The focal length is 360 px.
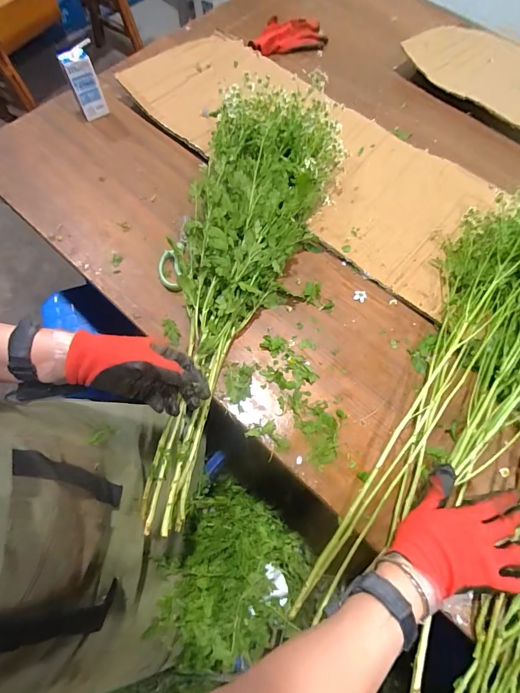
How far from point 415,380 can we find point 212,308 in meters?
0.34

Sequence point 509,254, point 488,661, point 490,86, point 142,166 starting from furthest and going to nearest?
1. point 490,86
2. point 142,166
3. point 509,254
4. point 488,661

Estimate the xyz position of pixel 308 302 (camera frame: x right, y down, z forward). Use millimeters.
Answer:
(83, -75, 604)

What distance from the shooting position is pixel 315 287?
61.4 centimetres

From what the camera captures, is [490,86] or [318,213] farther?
[490,86]

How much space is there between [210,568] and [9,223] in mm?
1741

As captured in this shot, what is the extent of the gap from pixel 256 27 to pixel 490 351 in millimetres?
956

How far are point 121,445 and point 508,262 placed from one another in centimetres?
68.0

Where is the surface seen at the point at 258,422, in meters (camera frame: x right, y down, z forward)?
(-0.003, 0.112, 0.527)

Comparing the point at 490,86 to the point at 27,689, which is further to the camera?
the point at 490,86

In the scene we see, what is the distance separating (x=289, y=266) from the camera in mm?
637

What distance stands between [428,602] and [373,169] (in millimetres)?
707

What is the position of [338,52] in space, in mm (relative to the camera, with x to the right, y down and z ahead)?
(202, -755, 911)

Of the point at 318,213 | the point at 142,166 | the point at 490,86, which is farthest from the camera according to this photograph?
the point at 490,86

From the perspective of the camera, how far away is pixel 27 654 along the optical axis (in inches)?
16.86

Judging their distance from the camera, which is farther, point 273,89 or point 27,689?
point 273,89

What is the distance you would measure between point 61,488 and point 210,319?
0.30 m

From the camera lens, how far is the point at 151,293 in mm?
627

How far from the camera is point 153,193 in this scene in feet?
2.33

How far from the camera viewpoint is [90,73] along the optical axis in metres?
0.75

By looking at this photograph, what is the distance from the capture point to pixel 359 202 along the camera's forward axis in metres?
0.67

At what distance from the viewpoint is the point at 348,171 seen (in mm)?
701

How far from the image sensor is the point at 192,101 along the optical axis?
0.79 meters
